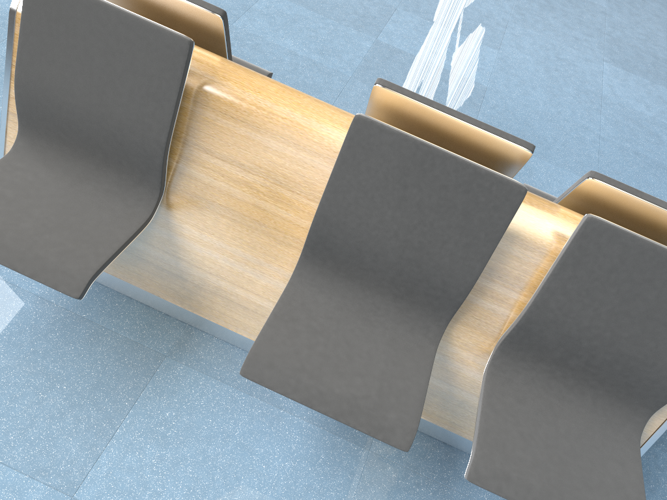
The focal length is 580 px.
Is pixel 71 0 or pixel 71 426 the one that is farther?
pixel 71 426

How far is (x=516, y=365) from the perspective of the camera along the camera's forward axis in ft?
5.68

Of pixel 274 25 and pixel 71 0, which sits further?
pixel 274 25

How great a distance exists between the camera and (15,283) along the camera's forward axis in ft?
6.39

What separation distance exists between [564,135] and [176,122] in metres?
2.49

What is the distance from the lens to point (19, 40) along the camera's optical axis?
1629mm

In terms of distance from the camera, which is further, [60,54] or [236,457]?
[236,457]

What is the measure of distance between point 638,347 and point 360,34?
8.53 feet

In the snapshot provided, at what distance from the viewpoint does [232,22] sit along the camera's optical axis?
129 inches

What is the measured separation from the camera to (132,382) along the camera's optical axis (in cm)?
183

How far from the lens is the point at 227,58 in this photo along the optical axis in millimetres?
1824

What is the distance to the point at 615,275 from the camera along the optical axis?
1.52m

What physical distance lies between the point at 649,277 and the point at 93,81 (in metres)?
1.60

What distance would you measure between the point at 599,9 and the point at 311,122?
13.6 ft

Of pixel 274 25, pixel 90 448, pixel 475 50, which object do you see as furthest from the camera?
pixel 274 25

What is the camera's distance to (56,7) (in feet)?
5.14

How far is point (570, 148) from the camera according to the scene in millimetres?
3318

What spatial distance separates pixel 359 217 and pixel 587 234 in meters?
0.60

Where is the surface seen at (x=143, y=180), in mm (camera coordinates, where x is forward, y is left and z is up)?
(1762, 579, 214)

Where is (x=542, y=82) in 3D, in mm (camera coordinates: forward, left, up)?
(3722, -1345, 1081)

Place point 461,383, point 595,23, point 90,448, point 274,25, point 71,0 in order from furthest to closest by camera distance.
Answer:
point 595,23, point 274,25, point 461,383, point 90,448, point 71,0

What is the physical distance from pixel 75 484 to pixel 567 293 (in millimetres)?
1458

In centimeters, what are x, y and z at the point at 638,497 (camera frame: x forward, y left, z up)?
(156, -82, -67)
